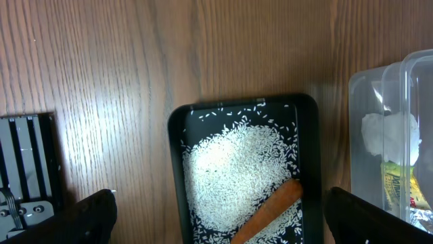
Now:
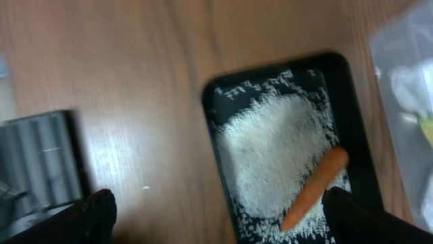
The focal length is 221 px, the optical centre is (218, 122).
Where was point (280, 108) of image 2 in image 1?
[248, 134]
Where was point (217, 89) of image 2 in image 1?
[191, 112]
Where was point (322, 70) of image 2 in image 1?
[296, 107]
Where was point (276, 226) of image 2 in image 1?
[227, 239]
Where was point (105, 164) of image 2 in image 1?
[78, 165]
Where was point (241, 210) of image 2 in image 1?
[198, 221]
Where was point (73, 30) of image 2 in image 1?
[57, 34]
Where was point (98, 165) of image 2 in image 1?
[71, 165]
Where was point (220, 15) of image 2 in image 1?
[204, 36]
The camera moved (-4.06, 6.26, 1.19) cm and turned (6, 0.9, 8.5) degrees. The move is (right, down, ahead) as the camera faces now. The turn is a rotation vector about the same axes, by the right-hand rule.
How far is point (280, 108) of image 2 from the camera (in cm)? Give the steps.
In image 1: (248, 134)
Lens distortion: small
Without the rotation = (248, 134) rotated by (-6, -0.9, -8.5) degrees = (248, 153)
Parallax in y = 153 - 108 = 45 px
Pixels from centre = 153 - 122 = 31 px
Depth = (focal length * move down - pixels from centre * move ahead) / parallax = (221 * 6.26 - 31 * 1.19) / 45 = (1383.46 - 36.89) / 45 = 1346.57 / 45 = 29.9 cm
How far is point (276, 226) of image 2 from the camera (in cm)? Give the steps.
In image 1: (227, 239)
Lens distortion: small
Without the rotation = (227, 239) rotated by (-6, -0.9, -8.5) degrees = (244, 268)
Parallax in y = 268 - 226 = 42 px
Pixels from centre = 268 - 122 = 146 px
Depth = (focal length * move down - pixels from centre * move ahead) / parallax = (221 * 6.26 - 146 * 1.19) / 42 = (1383.46 - 173.74) / 42 = 1209.72 / 42 = 28.8 cm
